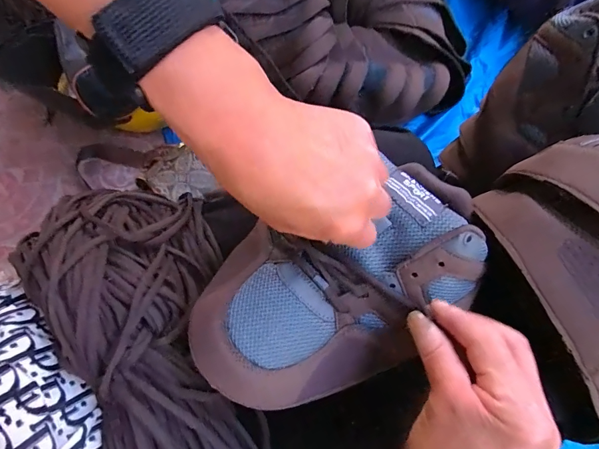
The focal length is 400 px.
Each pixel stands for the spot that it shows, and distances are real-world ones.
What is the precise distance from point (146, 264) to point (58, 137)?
0.607 metres

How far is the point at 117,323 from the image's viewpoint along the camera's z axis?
0.272 meters

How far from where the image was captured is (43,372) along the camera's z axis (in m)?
0.273

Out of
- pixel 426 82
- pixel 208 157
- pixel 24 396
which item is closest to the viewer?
pixel 208 157

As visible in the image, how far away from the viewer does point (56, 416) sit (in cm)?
26.1

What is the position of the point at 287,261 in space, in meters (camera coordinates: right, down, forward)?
(-0.008, 0.024, 0.258)

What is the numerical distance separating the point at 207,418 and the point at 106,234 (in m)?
0.153

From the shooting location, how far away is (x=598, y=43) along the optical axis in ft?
0.934

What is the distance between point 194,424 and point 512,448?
189 mm

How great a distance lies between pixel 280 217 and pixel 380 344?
4.86 inches

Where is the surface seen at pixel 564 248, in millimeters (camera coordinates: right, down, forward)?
(155, 14, 231)

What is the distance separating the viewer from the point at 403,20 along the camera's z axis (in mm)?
762

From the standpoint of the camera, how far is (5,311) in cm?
29.4

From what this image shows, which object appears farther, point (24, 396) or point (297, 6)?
point (297, 6)

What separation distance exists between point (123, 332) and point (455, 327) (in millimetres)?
212

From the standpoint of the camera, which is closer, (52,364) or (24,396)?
(24,396)

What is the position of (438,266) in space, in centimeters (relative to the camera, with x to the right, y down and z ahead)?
(8.5, 2.6, 24.2)

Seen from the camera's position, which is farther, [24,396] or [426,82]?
[426,82]

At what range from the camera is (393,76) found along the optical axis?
28.96 inches

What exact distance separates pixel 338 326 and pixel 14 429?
0.615 feet

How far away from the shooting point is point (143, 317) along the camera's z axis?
0.910ft

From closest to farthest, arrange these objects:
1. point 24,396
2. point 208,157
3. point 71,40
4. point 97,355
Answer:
point 208,157, point 24,396, point 97,355, point 71,40

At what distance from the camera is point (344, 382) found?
26.1 centimetres
